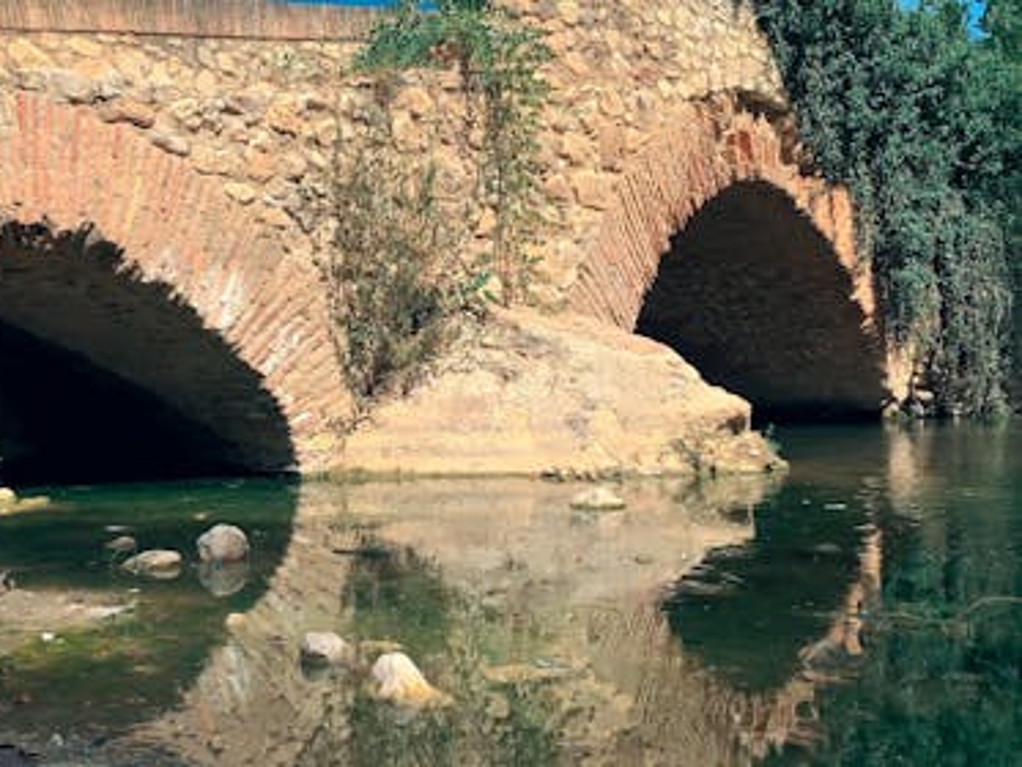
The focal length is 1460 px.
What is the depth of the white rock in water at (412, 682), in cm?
347.5
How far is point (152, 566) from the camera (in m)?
5.383
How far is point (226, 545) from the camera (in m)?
5.646
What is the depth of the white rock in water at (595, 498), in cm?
703.5
